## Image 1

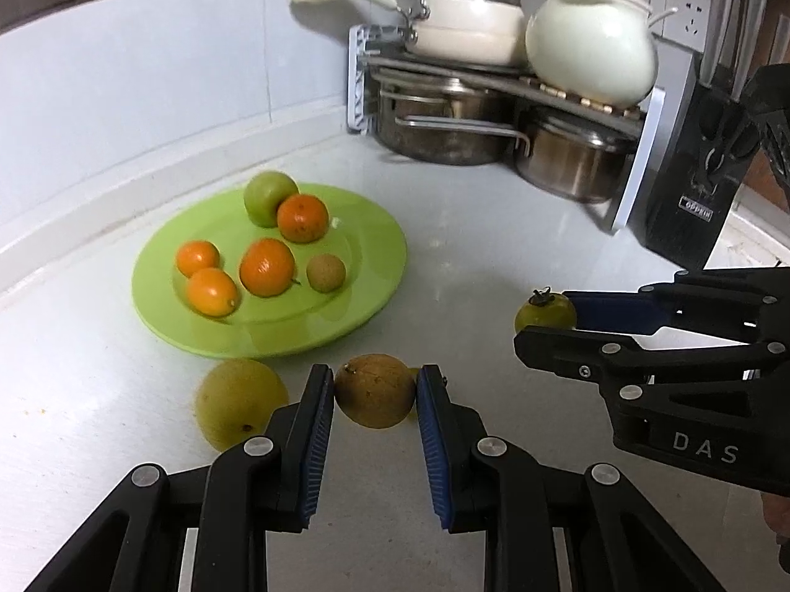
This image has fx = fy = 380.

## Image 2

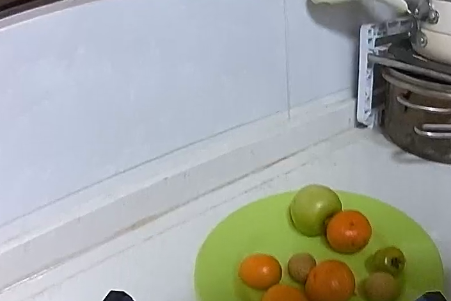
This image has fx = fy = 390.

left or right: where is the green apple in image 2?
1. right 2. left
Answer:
1. right
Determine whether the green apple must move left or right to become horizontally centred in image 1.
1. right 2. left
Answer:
1. right
